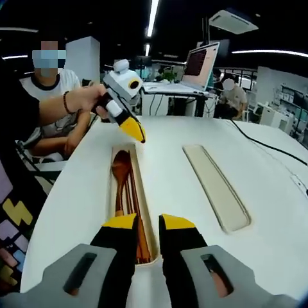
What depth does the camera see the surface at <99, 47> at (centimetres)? Approx. 342.7 cm
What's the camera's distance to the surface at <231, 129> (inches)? Approx. 19.1 in
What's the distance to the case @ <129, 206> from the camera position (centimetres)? Approx. 18.1 cm
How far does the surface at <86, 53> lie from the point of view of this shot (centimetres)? Approx. 287.9 cm
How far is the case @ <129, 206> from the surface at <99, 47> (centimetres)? Approx. 541.5 cm
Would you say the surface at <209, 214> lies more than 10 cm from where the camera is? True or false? True
